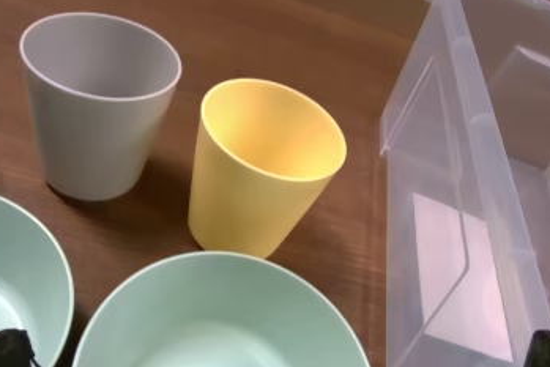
In the photo, do the fingertips sit to the right or to the left of the grey cup at (103, 68)?
right
To put the yellow cup at (271, 147) where the grey cup at (103, 68) is, should it go right or left in the photo?
left
